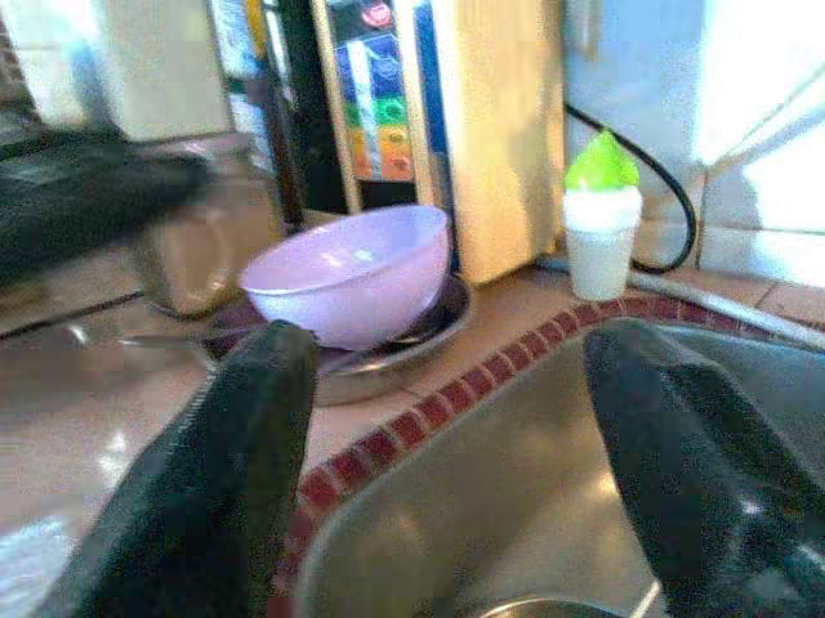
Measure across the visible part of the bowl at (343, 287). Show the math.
Real size ≈ 12.1 cm
Opposite edges: (262, 314), (447, 254)
Apparent size = √((447 - 262)² + (314 - 254)²) = 194 px
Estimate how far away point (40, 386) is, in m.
0.36
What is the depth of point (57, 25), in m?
0.40
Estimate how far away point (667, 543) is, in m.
0.07
